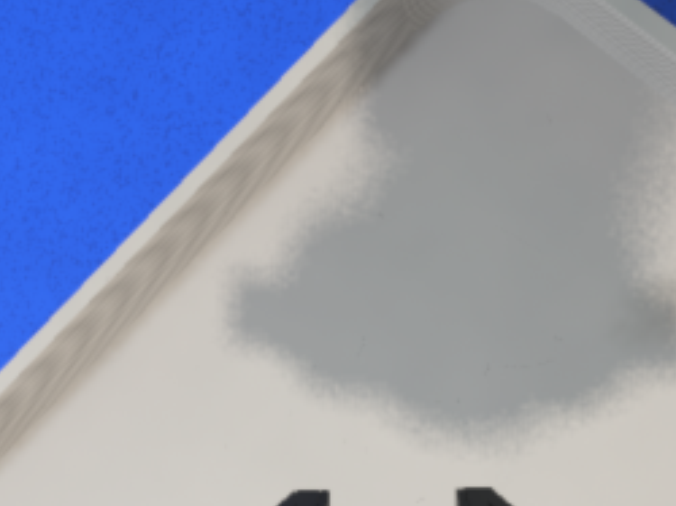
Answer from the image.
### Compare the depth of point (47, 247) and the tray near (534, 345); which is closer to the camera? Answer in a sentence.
That would be the tray near (534, 345).

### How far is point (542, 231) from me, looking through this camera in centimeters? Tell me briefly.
Somewhere near 18.5 centimeters.

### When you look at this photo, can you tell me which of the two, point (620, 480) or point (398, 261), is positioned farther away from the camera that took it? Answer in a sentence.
Point (398, 261) sits farther back.

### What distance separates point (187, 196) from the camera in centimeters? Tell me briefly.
19.5 centimeters, roughly.

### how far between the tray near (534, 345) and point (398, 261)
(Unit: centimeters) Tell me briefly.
Straight line: 4.3 centimeters.

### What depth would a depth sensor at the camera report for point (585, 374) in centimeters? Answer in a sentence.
Point (585, 374) sits about 17.3 centimeters away.

